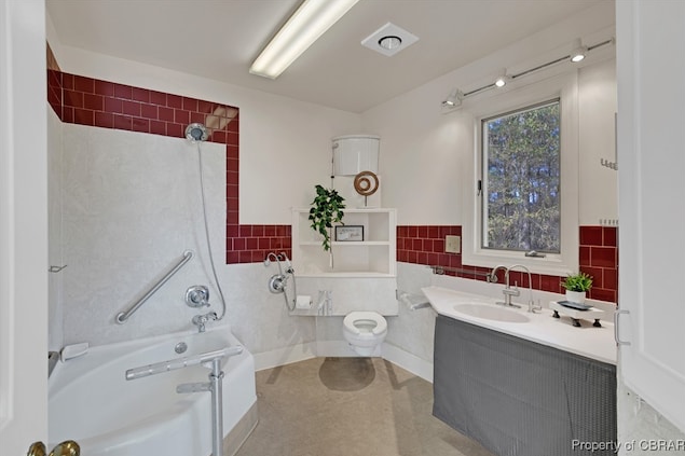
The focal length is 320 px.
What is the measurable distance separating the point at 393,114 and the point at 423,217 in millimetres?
1062

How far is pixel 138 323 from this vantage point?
240 cm

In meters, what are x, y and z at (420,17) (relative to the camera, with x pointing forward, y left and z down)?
(1.86, -0.45, -1.22)

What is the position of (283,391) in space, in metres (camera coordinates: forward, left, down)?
(2.53, 0.47, 1.29)

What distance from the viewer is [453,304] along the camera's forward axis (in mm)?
2141

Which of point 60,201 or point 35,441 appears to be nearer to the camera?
point 35,441

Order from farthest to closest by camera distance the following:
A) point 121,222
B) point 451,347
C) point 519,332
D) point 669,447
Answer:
point 121,222 > point 451,347 > point 519,332 > point 669,447

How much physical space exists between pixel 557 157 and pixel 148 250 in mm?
2907

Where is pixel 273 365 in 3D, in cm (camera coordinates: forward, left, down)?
(297, 64, 128)

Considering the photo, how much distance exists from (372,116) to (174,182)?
200cm

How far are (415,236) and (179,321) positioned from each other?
6.84ft

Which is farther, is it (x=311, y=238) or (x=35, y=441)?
(x=311, y=238)

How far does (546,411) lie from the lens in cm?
148

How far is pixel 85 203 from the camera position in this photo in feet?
7.27

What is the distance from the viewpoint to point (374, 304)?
9.75 feet

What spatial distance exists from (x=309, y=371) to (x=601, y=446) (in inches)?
83.9

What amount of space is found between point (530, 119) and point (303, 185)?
1953mm

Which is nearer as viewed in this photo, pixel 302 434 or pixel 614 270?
pixel 614 270

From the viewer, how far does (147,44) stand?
7.08 ft

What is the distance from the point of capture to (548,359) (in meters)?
1.48

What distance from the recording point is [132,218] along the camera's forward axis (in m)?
2.37

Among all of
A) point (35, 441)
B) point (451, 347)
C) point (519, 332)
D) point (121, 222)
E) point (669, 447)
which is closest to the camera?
point (35, 441)

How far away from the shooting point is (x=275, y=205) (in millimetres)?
3005
